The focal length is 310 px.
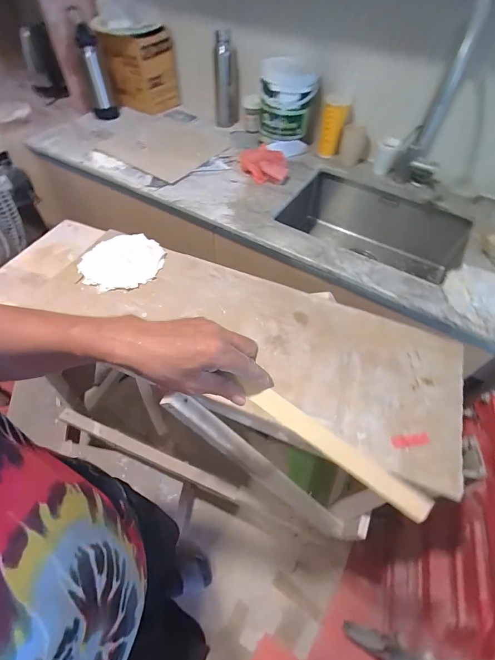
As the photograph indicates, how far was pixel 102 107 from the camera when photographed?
1.054 m

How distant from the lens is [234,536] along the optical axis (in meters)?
1.170

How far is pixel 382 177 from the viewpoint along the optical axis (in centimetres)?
93.8

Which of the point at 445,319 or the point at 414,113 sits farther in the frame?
the point at 414,113

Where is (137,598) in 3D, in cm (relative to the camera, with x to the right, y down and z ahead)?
(-14.6, 35.5, 41.3)

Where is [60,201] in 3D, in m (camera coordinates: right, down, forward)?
(-0.768, -0.529, 1.280)

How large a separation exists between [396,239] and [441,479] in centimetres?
84.3

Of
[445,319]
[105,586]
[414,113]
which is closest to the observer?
[105,586]

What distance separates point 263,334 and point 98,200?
41.58 inches

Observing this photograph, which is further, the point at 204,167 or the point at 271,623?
the point at 271,623

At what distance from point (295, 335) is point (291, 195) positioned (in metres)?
0.468

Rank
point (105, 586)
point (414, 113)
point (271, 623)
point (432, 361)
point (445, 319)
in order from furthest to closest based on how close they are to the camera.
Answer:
1. point (414, 113)
2. point (271, 623)
3. point (445, 319)
4. point (432, 361)
5. point (105, 586)

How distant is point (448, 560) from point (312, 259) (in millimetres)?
779

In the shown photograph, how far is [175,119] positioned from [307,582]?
1.676 m

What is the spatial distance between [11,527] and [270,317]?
19.44 inches

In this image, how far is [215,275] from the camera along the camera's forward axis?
72.2 cm

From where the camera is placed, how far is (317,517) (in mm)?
736

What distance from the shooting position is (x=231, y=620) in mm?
1033

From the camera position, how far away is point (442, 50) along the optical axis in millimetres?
1059

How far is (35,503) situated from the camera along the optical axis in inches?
10.59

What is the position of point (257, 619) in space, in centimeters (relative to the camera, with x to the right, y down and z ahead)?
(3.5, 97.5, 105.0)

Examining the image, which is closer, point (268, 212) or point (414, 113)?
point (268, 212)

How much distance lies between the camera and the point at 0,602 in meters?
0.214
